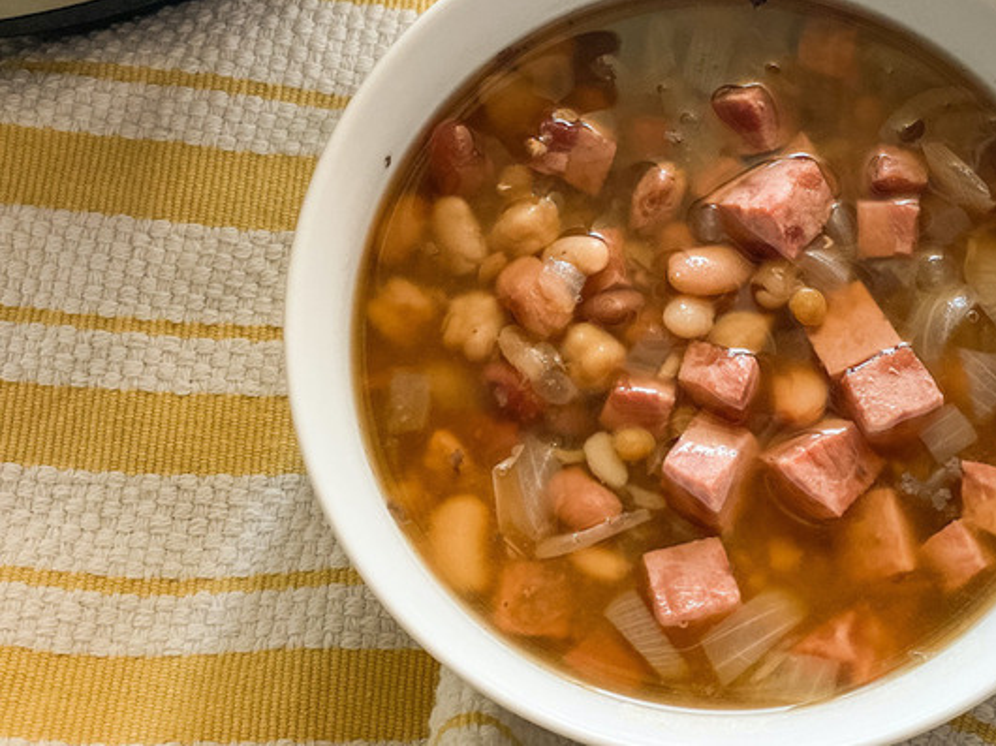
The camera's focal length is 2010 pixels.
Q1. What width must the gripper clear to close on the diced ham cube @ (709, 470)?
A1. 0.015 metres

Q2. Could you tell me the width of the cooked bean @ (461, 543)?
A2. 0.011 metres

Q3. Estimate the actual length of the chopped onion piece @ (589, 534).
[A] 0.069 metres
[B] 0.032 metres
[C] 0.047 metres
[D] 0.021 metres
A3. D

